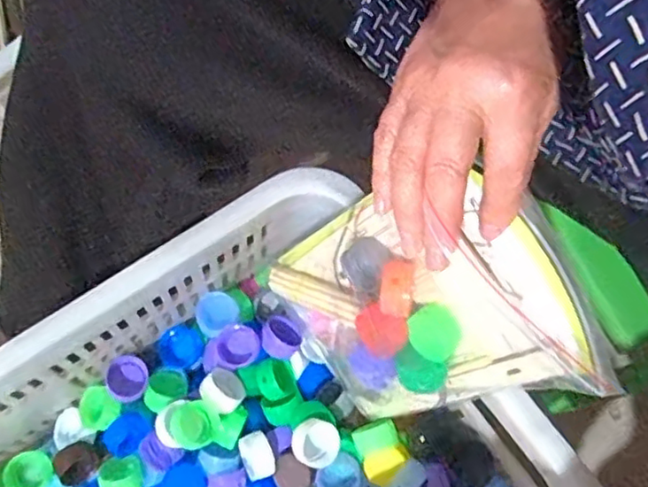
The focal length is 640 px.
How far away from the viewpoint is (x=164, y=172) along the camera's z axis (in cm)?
41.9

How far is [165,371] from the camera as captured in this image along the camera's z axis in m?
0.508

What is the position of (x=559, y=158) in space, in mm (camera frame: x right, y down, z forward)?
(132, -49, 369)

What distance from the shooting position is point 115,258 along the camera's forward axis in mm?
456

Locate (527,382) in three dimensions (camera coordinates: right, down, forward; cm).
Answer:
(11.1, 7.6, 36.6)

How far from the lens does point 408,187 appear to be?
0.313m

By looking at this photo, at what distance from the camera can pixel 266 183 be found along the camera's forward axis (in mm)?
425

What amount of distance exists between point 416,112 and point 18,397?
12.28 inches

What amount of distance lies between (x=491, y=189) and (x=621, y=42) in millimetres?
125

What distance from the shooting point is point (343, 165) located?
443mm

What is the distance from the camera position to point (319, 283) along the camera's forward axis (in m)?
0.456

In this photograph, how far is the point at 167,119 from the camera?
15.46 inches

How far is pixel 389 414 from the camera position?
46.3 centimetres

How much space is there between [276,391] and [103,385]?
0.135 metres

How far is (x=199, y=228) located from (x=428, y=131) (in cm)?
17.3

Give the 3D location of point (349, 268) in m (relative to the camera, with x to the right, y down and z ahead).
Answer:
(0.015, 0.015, 0.408)
